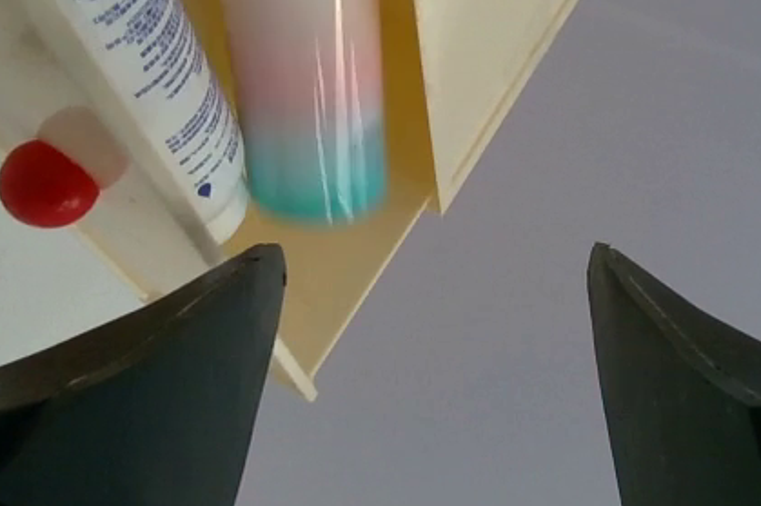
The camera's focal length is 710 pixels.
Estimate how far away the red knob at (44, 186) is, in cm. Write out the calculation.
Physical size ~ 1.6 cm
Opposite edges: (20, 219), (66, 159)
Size in the image = sqrt((66 - 20)**2 + (219 - 159)**2) = 76 px
Depth = focal length * physical size / size in the image = 710 * 1.6 / 76 = 14.9 cm
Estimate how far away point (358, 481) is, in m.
0.533
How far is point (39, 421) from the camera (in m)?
0.063
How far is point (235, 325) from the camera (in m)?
0.115
